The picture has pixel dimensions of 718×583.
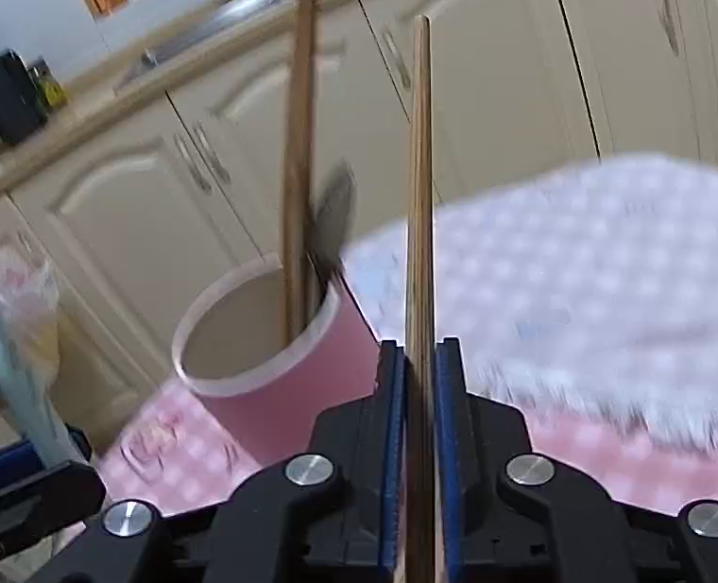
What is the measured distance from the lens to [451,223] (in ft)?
1.402

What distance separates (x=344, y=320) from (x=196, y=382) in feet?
0.212

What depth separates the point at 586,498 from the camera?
7.4 cm

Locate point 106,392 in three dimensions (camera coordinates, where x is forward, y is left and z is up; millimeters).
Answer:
(1424, 664, -280)

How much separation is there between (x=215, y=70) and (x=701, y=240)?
0.998 metres

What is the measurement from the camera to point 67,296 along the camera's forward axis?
1.253m

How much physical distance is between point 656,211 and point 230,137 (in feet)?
3.190

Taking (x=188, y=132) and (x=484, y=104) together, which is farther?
(x=484, y=104)

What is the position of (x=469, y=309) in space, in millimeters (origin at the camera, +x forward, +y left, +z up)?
(352, -67, -11)

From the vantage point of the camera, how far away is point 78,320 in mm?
1296

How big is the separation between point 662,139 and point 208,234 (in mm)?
996

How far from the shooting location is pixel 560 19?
116.1cm

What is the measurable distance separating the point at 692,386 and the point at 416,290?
0.604 ft

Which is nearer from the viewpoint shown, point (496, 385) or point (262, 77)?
point (496, 385)

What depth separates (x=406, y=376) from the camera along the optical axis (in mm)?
116

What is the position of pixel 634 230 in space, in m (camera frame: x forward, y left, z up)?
(0.333, -0.170, 0.035)

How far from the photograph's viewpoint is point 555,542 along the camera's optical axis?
67 mm

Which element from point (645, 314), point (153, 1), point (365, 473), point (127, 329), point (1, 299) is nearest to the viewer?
point (365, 473)

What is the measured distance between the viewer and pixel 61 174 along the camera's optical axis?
1.107 meters

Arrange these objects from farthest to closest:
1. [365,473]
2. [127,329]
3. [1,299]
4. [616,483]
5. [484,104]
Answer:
[127,329], [484,104], [1,299], [616,483], [365,473]

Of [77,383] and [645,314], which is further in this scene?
[77,383]

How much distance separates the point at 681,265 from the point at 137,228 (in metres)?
1.139

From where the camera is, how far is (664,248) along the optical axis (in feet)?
1.025
